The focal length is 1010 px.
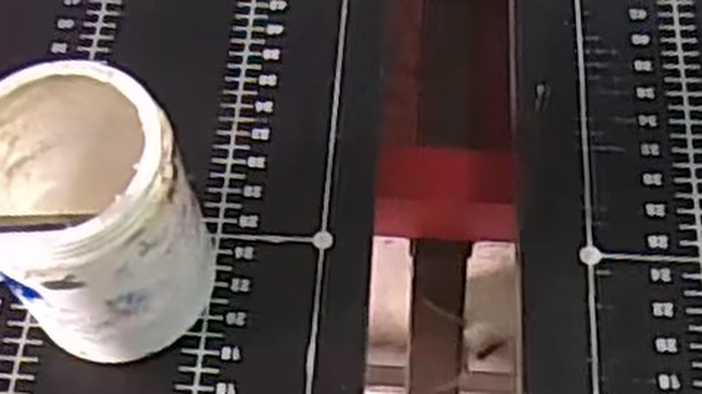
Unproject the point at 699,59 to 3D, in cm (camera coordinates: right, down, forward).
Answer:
(21.4, -8.5, 62.9)

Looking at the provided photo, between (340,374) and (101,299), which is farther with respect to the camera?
(340,374)

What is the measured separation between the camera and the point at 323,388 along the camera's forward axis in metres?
0.532

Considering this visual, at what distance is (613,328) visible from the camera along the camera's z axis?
543 mm

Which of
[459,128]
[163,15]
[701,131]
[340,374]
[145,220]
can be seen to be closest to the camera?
[145,220]

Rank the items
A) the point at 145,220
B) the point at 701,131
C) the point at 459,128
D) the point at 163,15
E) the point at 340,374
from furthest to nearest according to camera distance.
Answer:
1. the point at 459,128
2. the point at 163,15
3. the point at 701,131
4. the point at 340,374
5. the point at 145,220

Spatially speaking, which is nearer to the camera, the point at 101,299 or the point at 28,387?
the point at 101,299

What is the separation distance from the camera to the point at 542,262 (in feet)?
1.846

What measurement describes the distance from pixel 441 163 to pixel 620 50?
141 mm

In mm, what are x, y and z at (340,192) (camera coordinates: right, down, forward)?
(-6, -3, 589)

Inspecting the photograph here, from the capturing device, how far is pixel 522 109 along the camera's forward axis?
0.616 meters

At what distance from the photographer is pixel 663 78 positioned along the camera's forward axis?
24.50 inches

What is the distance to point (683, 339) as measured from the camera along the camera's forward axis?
54.0 centimetres

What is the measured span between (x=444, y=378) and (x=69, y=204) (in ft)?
1.092

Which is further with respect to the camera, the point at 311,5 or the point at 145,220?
the point at 311,5

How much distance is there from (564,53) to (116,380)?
0.333 metres

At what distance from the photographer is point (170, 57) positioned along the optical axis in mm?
645

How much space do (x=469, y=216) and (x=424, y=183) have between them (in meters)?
0.039

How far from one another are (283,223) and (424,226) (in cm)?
15.1

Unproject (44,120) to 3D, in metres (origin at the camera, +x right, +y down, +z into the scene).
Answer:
(-0.154, -0.038, 0.503)

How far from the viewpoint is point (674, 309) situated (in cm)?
54.7

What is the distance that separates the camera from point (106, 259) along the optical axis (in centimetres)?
43.6

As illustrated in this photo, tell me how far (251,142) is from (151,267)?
16.3 centimetres
